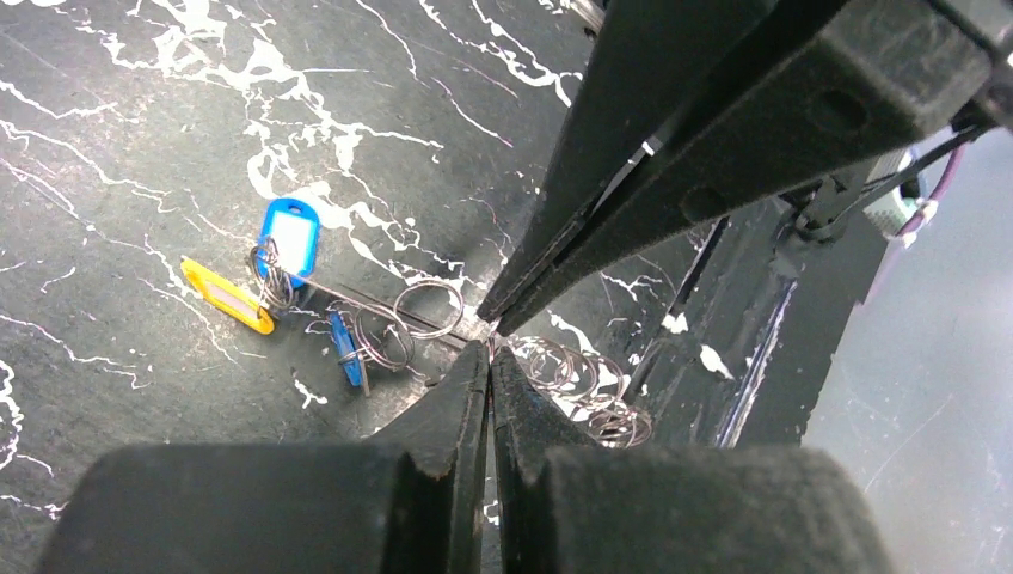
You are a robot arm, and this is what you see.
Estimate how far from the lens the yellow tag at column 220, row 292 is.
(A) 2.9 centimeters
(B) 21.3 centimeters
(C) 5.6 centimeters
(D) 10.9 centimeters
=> B
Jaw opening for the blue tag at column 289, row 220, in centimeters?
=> 2.3 centimeters
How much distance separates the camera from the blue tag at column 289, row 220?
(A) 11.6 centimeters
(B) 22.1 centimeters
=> B
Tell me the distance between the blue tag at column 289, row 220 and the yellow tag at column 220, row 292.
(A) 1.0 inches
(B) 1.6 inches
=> B
